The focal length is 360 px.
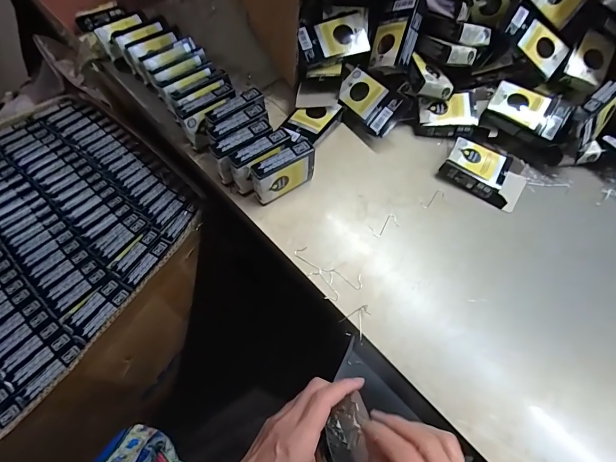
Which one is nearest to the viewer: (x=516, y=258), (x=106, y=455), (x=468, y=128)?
(x=106, y=455)

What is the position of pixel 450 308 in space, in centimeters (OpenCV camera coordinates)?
(15.0, 8.2, 37.8)

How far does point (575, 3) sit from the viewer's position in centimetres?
44.7

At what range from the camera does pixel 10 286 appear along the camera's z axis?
430 millimetres

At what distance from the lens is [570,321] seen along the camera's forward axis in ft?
1.251

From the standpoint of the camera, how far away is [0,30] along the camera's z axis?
2.621 feet

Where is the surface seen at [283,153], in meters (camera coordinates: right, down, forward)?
(-0.026, -0.084, 0.388)

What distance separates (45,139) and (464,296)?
622 millimetres

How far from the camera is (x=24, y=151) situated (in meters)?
0.535

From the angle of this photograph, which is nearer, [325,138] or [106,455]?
[106,455]

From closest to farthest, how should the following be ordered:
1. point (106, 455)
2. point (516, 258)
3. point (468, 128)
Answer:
point (106, 455), point (516, 258), point (468, 128)

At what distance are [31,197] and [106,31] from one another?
0.250 m

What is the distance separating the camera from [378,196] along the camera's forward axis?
43.2cm

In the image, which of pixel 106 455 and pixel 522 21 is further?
pixel 522 21

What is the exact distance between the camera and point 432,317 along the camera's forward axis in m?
0.374

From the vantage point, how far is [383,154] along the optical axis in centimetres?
46.2

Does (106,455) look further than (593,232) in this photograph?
No

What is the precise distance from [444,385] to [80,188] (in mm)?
514

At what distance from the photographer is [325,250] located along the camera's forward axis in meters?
0.401

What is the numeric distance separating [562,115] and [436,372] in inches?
13.76

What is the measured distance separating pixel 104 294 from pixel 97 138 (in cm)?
25.8

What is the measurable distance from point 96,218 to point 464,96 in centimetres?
50.8

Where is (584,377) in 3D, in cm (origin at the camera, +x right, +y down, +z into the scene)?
(27.6, 14.6, 36.0)
